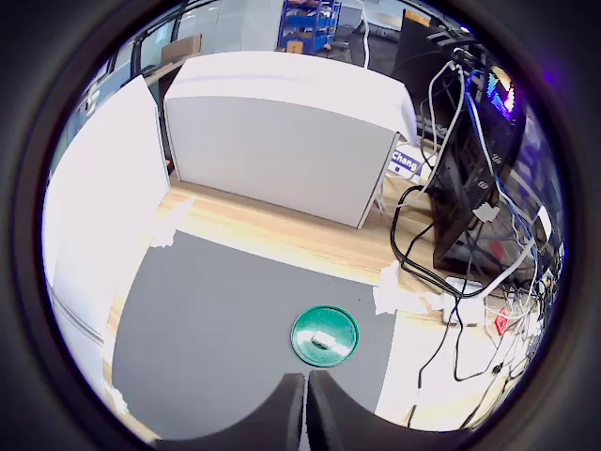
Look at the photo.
Quick one: the spot at pixel 487,265 or the spot at pixel 112,298, which is farther out from the camera?
The spot at pixel 487,265
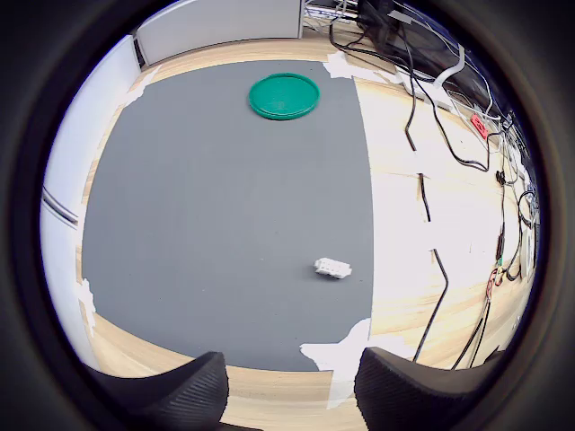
Quick one: the spot at pixel 182,78 or the spot at pixel 169,313, which is farther out from the camera?
The spot at pixel 182,78
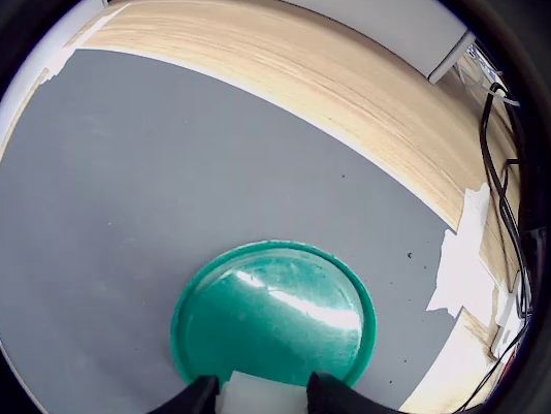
Quick one: the spot at pixel 188,354 or the spot at pixel 475,168, which is farther out from the camera?
The spot at pixel 475,168
